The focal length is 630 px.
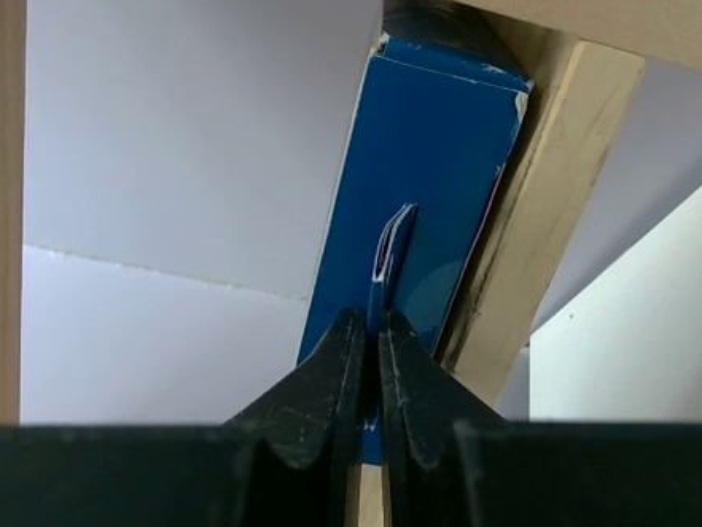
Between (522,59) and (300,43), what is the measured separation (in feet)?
0.892

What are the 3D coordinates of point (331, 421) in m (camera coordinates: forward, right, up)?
(0.083, -0.002, -0.021)

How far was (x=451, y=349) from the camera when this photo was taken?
154mm

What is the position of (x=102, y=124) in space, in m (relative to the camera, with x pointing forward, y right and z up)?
(0.482, -0.190, 0.107)

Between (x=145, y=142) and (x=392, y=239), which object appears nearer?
(x=392, y=239)

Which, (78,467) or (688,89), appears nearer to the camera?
(78,467)

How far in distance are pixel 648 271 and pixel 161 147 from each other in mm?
385

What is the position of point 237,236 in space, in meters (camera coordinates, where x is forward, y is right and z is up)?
(0.586, -0.104, 0.026)

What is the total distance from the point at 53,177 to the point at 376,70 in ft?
1.665

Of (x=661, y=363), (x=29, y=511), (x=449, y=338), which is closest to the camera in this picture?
(x=29, y=511)

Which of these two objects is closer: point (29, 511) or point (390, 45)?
point (29, 511)

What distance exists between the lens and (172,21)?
38.9 centimetres

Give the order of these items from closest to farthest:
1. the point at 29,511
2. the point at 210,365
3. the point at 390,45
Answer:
1. the point at 29,511
2. the point at 390,45
3. the point at 210,365

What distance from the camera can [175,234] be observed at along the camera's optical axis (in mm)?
597

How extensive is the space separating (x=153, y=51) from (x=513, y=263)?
350mm

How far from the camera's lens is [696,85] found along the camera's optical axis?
36.0 centimetres

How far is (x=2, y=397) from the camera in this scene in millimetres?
398

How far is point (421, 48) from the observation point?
0.392 feet

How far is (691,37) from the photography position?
11.2 cm

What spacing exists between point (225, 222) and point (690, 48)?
1.613 feet

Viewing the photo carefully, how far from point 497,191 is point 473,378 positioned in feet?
0.149

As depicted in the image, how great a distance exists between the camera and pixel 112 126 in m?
0.482

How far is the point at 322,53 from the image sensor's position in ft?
1.291
